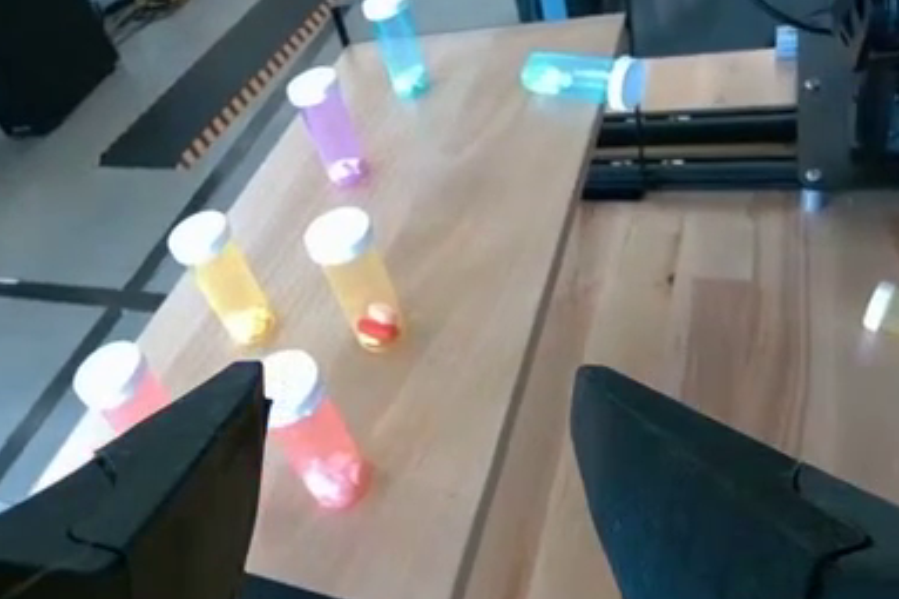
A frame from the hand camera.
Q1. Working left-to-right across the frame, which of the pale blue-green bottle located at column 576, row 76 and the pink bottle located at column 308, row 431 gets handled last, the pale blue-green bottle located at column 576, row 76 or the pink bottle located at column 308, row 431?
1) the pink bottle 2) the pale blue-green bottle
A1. 2)

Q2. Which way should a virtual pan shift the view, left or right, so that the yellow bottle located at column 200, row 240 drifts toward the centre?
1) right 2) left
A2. 2)

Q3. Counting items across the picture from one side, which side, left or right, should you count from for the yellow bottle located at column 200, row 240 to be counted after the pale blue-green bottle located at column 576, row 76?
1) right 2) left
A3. 1)

